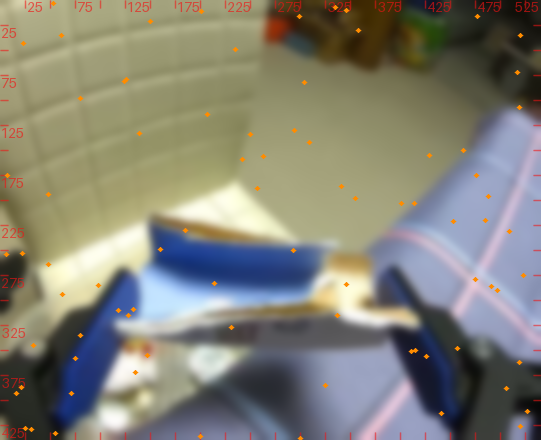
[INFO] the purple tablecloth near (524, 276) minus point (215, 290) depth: 11 cm
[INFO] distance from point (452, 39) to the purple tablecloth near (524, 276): 338 cm
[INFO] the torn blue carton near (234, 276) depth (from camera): 13 cm
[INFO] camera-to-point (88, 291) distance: 35 cm
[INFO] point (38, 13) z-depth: 25 cm
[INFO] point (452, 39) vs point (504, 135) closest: point (504, 135)
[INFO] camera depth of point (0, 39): 23 cm
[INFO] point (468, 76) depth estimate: 256 cm
